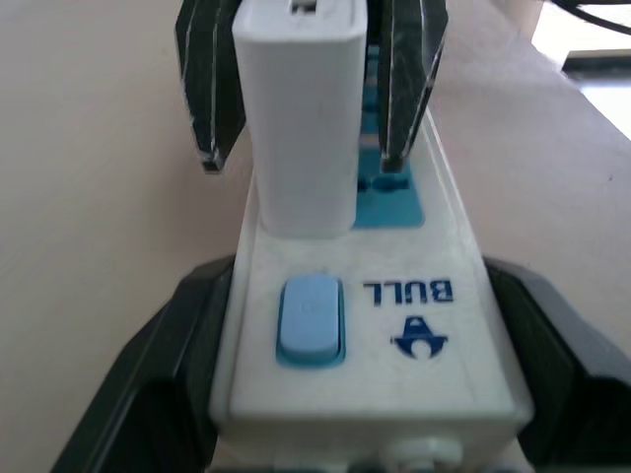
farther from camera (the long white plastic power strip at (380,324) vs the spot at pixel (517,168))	The spot at pixel (517,168).
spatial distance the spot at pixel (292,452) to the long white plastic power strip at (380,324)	29 mm.
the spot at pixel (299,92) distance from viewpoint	68 mm.
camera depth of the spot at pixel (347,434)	68 mm.
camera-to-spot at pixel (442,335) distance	74 mm.
